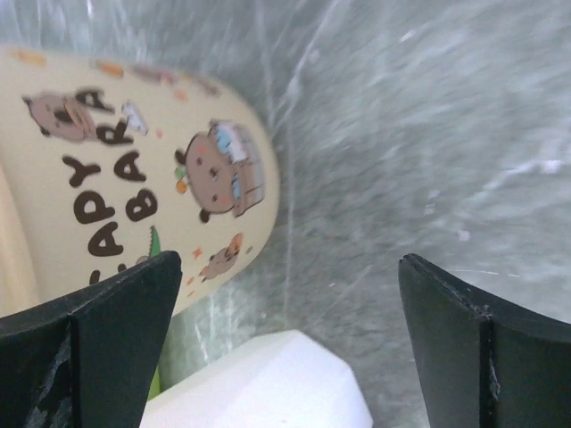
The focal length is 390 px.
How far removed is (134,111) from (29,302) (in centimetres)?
12.2

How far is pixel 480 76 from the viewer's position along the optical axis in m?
0.26

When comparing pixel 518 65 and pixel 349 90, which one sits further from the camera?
pixel 349 90

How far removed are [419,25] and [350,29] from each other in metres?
0.05

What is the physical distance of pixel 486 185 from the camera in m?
0.27

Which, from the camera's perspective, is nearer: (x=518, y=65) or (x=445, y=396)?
(x=445, y=396)

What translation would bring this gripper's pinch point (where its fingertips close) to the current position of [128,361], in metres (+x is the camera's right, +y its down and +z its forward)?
(-0.045, 0.023, -0.041)

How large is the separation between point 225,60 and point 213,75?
2.1 cm

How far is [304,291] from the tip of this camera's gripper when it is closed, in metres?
0.24

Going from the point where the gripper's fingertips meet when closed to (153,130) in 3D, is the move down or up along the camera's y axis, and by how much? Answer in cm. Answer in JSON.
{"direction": "up", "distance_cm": 6.9}

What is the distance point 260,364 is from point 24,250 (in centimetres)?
22.4

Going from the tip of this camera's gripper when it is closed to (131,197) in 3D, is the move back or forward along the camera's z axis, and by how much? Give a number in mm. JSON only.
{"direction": "forward", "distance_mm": 68}

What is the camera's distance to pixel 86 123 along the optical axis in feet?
0.68

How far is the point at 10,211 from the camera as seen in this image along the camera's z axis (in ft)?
0.54

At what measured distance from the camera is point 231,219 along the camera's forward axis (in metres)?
0.29

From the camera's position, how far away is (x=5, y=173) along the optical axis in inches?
6.58

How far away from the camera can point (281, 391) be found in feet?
1.01

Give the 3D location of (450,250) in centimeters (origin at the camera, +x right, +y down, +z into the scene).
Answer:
(12.9, 2.8, 29.6)

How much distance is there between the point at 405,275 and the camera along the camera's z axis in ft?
0.45

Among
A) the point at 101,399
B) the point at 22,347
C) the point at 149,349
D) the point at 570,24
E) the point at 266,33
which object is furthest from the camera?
the point at 266,33

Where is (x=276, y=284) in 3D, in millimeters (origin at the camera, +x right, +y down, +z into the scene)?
(-9, 73, 402)

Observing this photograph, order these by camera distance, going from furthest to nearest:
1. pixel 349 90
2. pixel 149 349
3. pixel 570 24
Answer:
1. pixel 349 90
2. pixel 570 24
3. pixel 149 349

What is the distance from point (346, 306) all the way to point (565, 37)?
0.26 m

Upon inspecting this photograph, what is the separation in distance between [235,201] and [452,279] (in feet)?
0.68

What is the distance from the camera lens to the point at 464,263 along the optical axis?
0.959 ft

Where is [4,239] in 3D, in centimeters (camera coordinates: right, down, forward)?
(-11.4, 1.0, 16.2)
